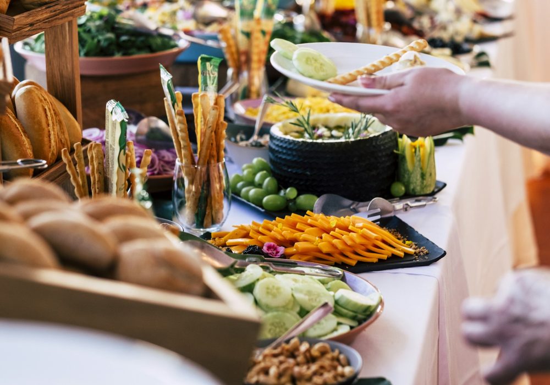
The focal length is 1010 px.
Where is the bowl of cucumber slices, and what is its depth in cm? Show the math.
Position in the image: (306, 297)
Edge pixels: (225, 278), (381, 312)
Size in the image = √((381 − 225)² + (312 − 278)²) = 160 px
Actual size ≈ 16.7 cm
Distance from the camera = focal length × actual size / size in the image = 1010 × 16.7 / 160 = 105.4 cm
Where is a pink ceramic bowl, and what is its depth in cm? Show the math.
Position in the image: (111, 62)
Edge pixels: (15, 51), (174, 61)
Size in the image = √((174 − 15)² + (61 − 51)²) = 159 px
Actual size ≈ 26.8 cm
Distance from the camera = focal length × actual size / size in the image = 1010 × 26.8 / 159 = 170.2 cm
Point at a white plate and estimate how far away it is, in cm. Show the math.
Position in the image: (348, 64)
Edge pixels: (274, 66), (458, 67)
Size in the image = √((458 − 274)² + (67 − 66)²) = 184 px
Actual size ≈ 24.1 cm
Distance from the camera = focal length × actual size / size in the image = 1010 × 24.1 / 184 = 132.3 cm
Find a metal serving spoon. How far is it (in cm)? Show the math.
Position in the image: (267, 263)
Edge pixels: (183, 243), (342, 275)
Size in the image = √((342 − 183)² + (275 − 243)²) = 162 px
Actual size ≈ 17.8 cm
Distance from the camera = focal length × actual size / size in the image = 1010 × 17.8 / 162 = 111.0 cm
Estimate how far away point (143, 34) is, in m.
1.827
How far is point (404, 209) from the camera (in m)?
1.399
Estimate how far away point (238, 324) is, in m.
0.789
